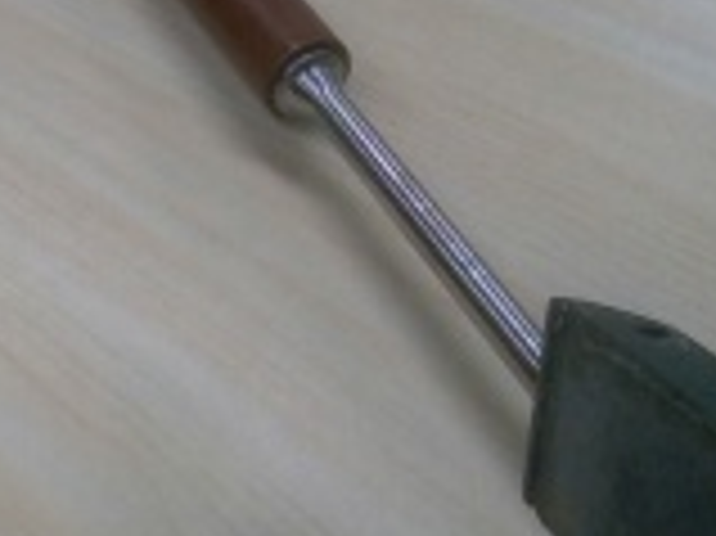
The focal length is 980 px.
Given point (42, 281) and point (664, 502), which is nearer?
point (664, 502)

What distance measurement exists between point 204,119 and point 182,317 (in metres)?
0.04

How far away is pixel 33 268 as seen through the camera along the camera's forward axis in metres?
0.17

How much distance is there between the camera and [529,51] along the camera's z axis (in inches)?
7.81

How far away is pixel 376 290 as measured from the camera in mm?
166

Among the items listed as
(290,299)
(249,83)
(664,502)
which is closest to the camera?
(664,502)

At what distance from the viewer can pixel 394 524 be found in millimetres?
144

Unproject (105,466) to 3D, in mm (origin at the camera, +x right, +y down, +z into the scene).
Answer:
(-39, 31, 147)

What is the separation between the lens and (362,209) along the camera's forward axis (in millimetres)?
176

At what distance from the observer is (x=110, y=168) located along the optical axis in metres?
0.18

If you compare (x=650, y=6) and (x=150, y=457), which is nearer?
(x=150, y=457)

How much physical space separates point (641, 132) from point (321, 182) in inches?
2.23

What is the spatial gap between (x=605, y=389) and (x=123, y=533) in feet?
0.25

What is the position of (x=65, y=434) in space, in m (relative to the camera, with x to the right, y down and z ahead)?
(-0.046, 0.026, 0.149)

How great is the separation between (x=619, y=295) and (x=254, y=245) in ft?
0.20

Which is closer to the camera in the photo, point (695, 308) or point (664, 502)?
point (664, 502)

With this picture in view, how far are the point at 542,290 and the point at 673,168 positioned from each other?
0.03 metres

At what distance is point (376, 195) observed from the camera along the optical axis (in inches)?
6.74

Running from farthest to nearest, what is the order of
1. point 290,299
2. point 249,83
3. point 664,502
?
point 249,83 > point 290,299 > point 664,502

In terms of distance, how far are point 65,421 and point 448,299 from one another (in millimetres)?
65

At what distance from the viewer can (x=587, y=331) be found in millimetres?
98

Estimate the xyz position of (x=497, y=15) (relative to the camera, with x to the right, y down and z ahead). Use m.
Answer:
(0.026, -0.049, 0.204)

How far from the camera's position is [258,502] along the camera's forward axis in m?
0.14
